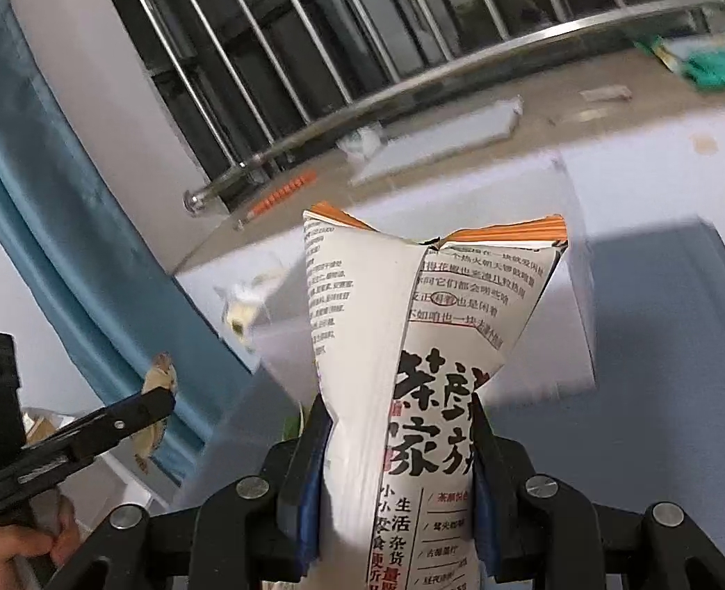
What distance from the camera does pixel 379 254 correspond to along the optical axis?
0.108 meters

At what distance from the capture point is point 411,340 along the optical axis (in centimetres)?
9.3

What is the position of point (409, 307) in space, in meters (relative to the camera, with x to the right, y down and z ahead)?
(0.011, 0.003, 0.097)

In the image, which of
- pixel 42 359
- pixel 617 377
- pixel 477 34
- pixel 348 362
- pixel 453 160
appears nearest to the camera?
pixel 348 362

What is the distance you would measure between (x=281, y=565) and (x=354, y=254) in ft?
0.250

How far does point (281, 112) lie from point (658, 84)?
0.857 metres

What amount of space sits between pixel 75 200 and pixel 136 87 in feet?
1.236

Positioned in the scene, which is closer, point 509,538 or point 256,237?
point 509,538

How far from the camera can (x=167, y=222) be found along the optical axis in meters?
0.861

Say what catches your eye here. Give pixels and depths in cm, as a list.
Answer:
- blue table (678, 408): 22.8 cm
- white pack (420, 428): 8.5 cm

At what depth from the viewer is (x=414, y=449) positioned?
0.273 ft

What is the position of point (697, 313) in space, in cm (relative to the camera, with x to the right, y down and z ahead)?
(27.8, 1.5, 27.6)

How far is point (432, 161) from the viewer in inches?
21.76

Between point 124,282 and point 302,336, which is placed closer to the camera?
point 302,336

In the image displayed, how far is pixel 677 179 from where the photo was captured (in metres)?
0.358

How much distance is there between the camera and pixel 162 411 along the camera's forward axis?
0.230m

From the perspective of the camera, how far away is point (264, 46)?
0.865 meters

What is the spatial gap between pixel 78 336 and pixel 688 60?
3.584ft
